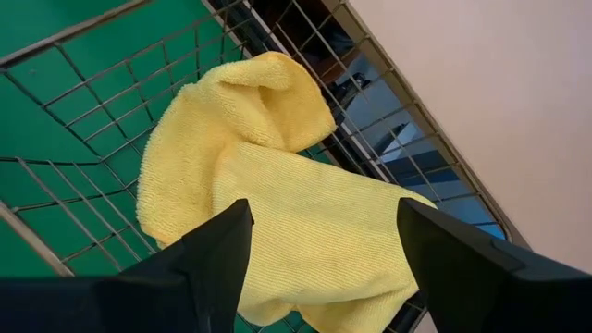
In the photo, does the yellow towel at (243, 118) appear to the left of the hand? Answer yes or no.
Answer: yes
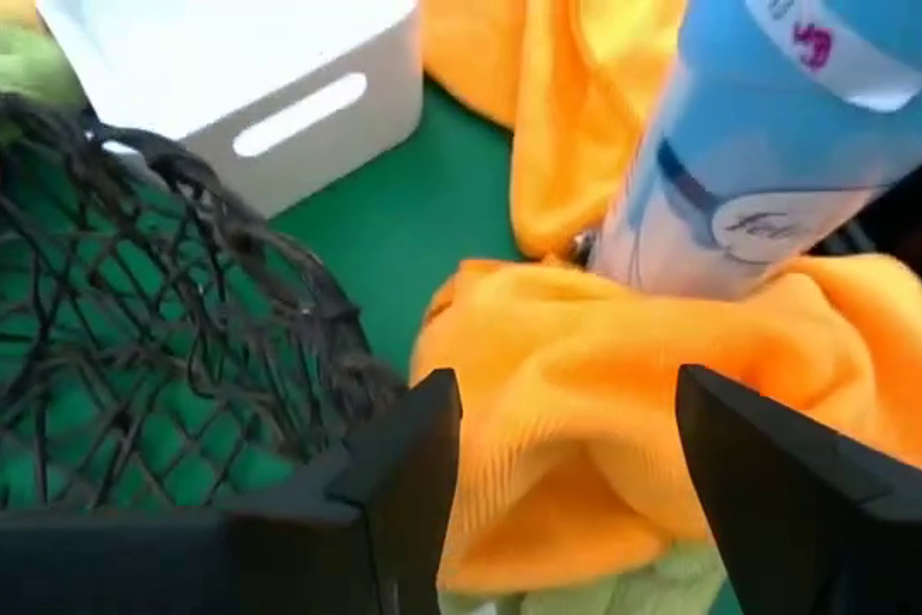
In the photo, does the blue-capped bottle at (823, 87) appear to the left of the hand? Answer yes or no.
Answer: no
